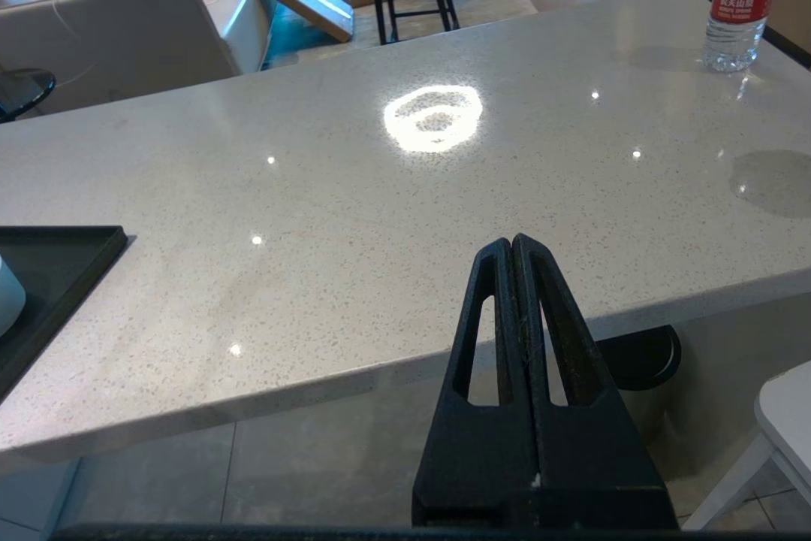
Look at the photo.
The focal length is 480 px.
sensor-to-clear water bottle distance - 517 mm
